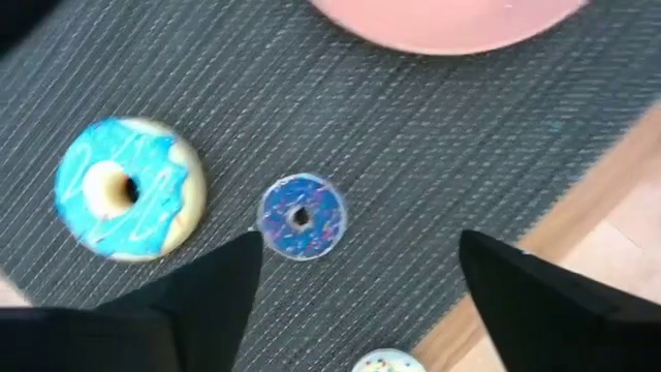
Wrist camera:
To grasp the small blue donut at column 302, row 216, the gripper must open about 49 mm.
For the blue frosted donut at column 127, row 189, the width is 81 mm.
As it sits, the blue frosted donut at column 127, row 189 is 29 mm tall.
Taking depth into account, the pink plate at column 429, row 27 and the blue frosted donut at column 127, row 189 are 191 mm apart.
